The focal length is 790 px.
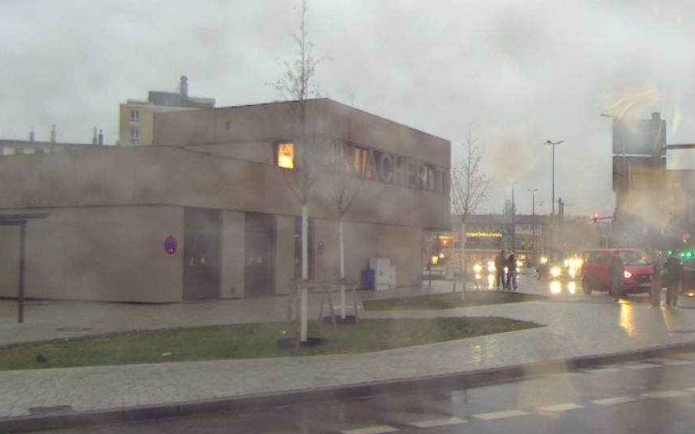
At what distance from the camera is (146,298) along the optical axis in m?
24.1

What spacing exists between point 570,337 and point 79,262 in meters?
17.3

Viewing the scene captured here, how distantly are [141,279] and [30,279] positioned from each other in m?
4.71

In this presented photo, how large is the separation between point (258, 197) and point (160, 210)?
4776mm

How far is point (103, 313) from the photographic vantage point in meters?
20.4

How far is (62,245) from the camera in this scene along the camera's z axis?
25937 millimetres

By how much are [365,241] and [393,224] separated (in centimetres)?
300

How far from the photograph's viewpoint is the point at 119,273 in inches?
957

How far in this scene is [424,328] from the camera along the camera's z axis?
15779 millimetres

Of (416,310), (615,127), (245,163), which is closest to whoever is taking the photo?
(416,310)

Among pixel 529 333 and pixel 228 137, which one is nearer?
pixel 529 333

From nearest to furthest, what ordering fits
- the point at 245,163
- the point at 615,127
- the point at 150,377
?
the point at 150,377 → the point at 615,127 → the point at 245,163

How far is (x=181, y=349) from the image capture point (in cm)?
1331

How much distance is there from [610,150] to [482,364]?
1813 centimetres

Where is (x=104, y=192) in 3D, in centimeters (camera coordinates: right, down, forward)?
(-734, -71, 2501)

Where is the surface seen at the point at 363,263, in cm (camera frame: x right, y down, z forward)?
(77, 193, 3428)

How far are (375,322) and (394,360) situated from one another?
7382mm

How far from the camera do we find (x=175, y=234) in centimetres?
2439

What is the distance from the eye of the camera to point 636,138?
1015 inches

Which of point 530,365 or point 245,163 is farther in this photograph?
point 245,163

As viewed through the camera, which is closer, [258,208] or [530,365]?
[530,365]

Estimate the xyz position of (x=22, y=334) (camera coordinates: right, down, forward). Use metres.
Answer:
(-6.40, 2.26, 16.43)

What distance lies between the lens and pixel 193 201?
84.2ft
